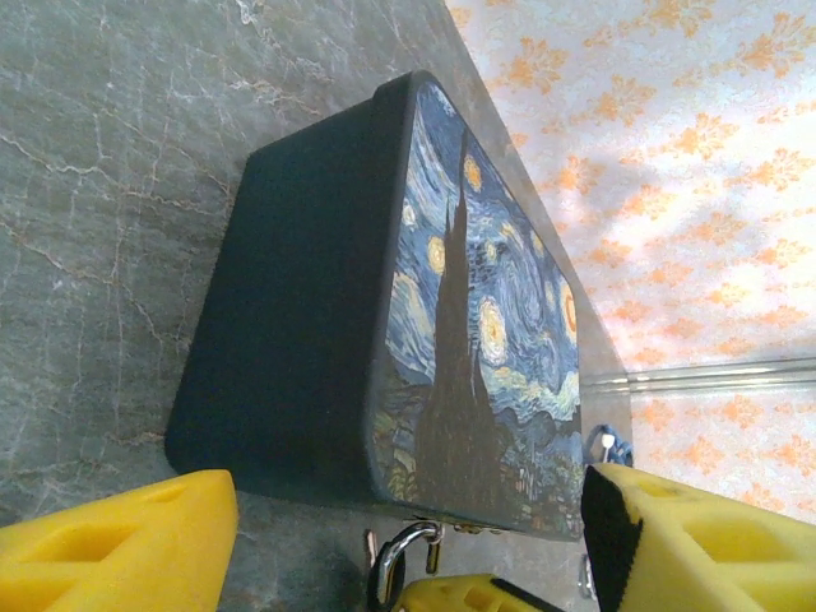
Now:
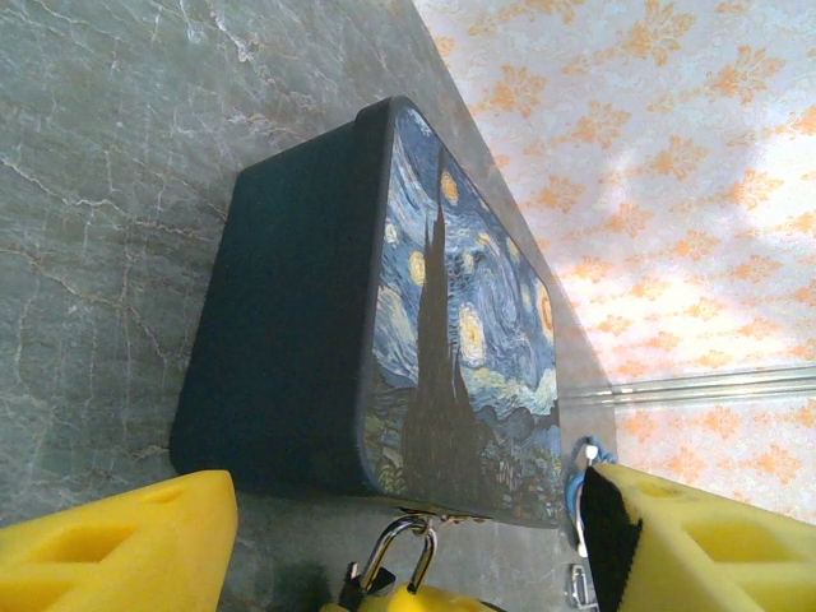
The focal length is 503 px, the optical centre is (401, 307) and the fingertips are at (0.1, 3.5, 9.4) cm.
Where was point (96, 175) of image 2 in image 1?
[84, 140]
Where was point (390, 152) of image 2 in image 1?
[411, 129]
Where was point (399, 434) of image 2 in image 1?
[413, 435]
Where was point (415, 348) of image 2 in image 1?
[431, 342]
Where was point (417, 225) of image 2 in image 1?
[438, 209]
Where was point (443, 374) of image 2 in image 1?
[461, 371]
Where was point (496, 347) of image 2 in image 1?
[518, 346]
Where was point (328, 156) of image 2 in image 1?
[343, 131]
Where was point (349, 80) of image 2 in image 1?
[360, 49]
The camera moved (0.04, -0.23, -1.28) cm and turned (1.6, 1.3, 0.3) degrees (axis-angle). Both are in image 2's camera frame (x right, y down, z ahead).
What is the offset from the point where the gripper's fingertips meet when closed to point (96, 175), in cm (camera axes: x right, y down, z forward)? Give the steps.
Match in image 1: (84, 140)
Lens distortion: small
Without the rotation = (84, 140) rotated by (-1.6, -1.3, -0.3) degrees = (70, 155)
Parallax in x = 70 - 96 = -26 px
Pixels from centre = 70 - 401 = -331 px
Depth = (focal length · move right - pixels from centre · move ahead) / parallax = (503 · 0.04 - (-331) · (-1.28)) / (-26) = (20.12 - 423.68) / (-26) = -403.56 / (-26) = 15.5 cm
Right of the camera = (x - centre x) · depth / focal length = (96 - 401) · 15.5 / 503 = -9.4 cm
Down from the camera = (y - centre y) · depth / focal length = (175 - 307) · 15.5 / 503 = -4.1 cm
From the fingertips = (right, down, depth) - fingertips = (-9.4, -4.1, 15.5) - (0.1, 3.5, 9.4) = (-9.5, -7.6, 6.1) cm
Would closing now pinch that exact spot? no
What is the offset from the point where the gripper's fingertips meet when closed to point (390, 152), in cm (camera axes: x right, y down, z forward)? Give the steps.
Match in image 1: (411, 129)
Lens distortion: small
Without the rotation = (411, 129) rotated by (-1.6, -1.3, -0.3) degrees = (399, 145)
Parallax in x = 399 - 390 = 9 px, too small to triangulate
Estimated depth ≈ 15.3 cm
Right of the camera = (x - centre x) · depth / focal length = (390 - 401) · 15.3 / 503 = -0.3 cm
Down from the camera = (y - centre y) · depth / focal length = (152 - 307) · 15.3 / 503 = -4.7 cm
From the fingertips = (right, down, depth) - fingertips = (-0.3, -4.7, 15.3) - (0.1, 3.5, 9.4) = (-0.4, -8.2, 5.9) cm
Would closing now pinch that exact spot? no
